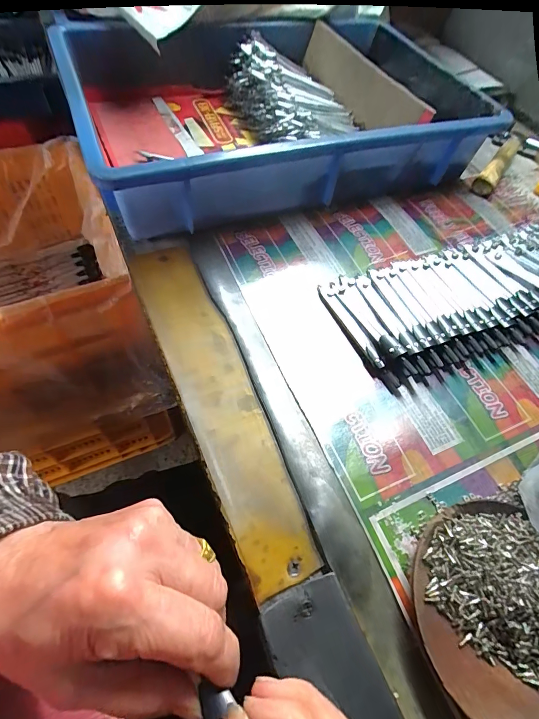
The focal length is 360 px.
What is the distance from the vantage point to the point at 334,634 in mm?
194

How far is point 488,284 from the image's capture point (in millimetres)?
340

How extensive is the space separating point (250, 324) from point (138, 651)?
221 mm

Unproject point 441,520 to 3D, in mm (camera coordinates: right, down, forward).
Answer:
(106, 100, 225)

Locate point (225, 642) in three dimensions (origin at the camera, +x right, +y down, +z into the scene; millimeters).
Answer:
(-18, 114, 147)

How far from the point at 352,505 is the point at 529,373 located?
199 mm

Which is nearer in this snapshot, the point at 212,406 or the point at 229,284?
the point at 212,406

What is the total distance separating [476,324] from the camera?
11.98 inches

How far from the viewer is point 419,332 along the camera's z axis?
0.297 m

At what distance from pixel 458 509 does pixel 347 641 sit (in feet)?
0.336

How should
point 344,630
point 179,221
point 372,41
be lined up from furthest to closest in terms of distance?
point 372,41
point 179,221
point 344,630

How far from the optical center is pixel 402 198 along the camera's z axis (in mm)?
413

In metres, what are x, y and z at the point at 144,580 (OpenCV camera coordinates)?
(-0.047, 0.084, 0.138)

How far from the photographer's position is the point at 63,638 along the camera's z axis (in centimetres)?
12.8

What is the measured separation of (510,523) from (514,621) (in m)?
0.052

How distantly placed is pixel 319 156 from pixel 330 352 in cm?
18.1

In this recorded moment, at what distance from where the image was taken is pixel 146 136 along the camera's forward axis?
447 mm

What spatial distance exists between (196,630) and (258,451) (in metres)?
0.119

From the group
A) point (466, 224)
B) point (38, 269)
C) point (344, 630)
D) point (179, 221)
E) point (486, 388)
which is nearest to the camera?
point (344, 630)

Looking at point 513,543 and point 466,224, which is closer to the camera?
point 513,543

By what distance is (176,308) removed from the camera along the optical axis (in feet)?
1.004

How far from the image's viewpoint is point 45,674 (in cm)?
13.6
